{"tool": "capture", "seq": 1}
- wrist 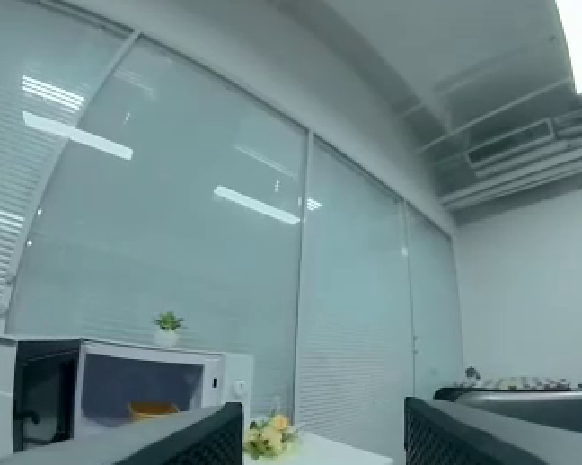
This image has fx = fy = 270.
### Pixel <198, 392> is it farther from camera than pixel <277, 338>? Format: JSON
{"estimate": false}

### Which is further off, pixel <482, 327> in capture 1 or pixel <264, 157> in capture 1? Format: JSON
{"estimate": "pixel <482, 327> in capture 1"}

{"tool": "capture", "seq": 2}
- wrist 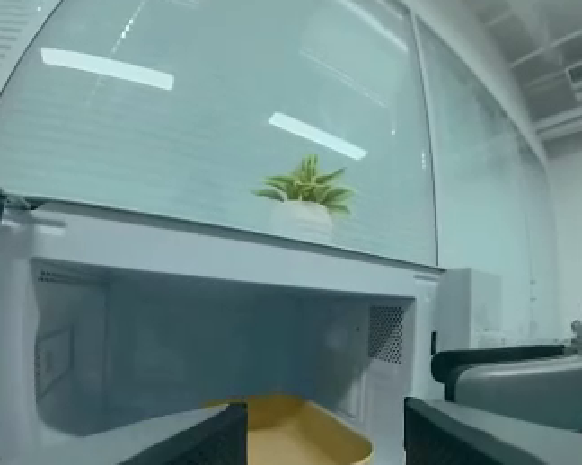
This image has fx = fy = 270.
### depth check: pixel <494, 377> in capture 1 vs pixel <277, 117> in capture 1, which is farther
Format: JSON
{"estimate": "pixel <494, 377> in capture 1"}

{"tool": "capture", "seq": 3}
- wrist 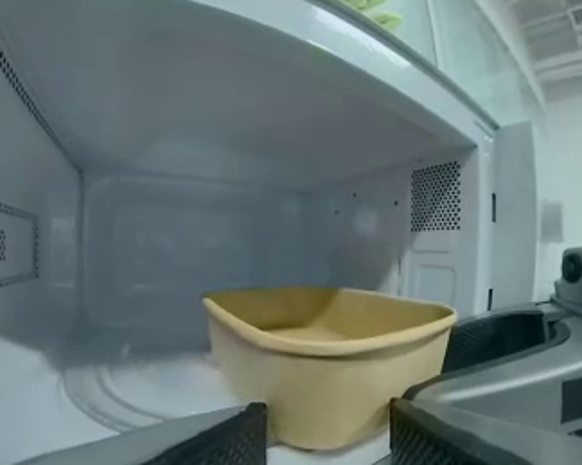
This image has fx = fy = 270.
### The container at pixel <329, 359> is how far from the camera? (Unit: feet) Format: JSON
{"estimate_ft": 0.3}

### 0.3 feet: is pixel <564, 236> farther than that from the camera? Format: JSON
{"estimate": true}

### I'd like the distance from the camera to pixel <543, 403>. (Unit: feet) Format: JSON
{"estimate_ft": 0.2}

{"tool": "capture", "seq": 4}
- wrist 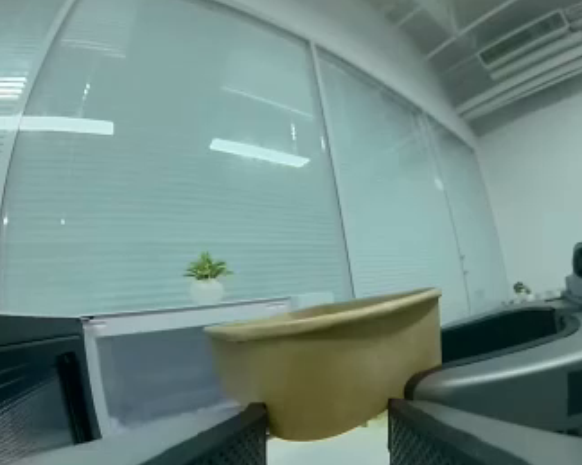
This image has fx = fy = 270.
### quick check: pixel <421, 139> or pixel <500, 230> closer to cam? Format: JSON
{"estimate": "pixel <421, 139>"}

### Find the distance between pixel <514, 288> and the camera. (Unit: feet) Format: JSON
{"estimate_ft": 5.9}

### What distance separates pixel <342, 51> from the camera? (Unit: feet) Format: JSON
{"estimate_ft": 4.8}

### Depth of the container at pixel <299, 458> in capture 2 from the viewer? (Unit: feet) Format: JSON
{"estimate_ft": 0.7}

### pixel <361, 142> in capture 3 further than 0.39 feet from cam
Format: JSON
{"estimate": true}

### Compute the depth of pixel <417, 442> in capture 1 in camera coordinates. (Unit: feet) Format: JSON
{"estimate_ft": 0.2}

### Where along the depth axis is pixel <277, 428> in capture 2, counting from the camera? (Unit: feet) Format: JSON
{"estimate_ft": 0.8}

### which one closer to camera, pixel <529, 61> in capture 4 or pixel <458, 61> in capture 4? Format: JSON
{"estimate": "pixel <529, 61> in capture 4"}

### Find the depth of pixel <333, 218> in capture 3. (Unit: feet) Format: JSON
{"estimate_ft": 1.1}

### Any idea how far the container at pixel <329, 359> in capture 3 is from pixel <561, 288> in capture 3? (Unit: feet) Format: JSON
{"estimate_ft": 0.5}

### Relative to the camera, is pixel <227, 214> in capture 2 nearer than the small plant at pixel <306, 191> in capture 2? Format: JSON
{"estimate": false}

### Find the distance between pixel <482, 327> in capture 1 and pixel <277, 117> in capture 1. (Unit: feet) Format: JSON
{"estimate_ft": 8.7}

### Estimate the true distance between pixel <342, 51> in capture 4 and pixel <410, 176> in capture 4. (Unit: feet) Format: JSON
{"estimate_ft": 2.8}

